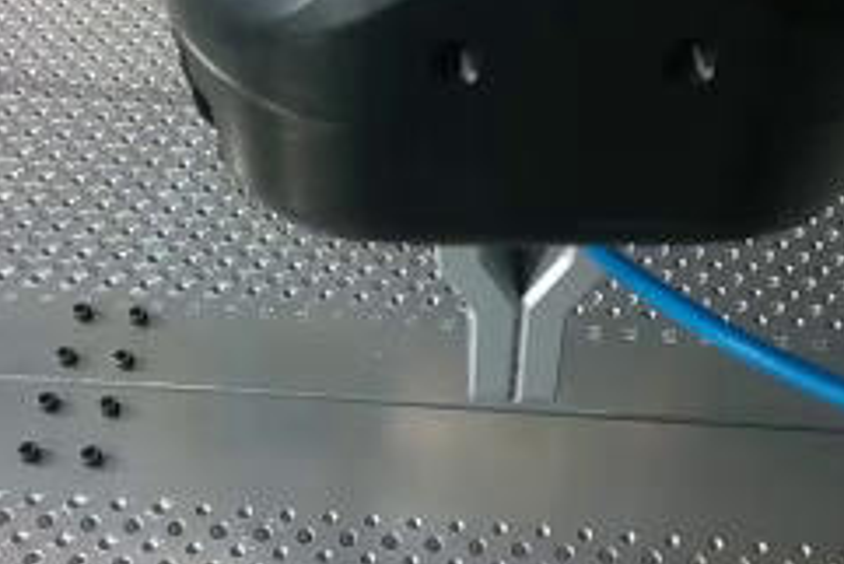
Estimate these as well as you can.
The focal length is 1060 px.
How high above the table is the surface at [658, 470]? Its height is 0 millimetres.
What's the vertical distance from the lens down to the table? The camera is at 439 millimetres.
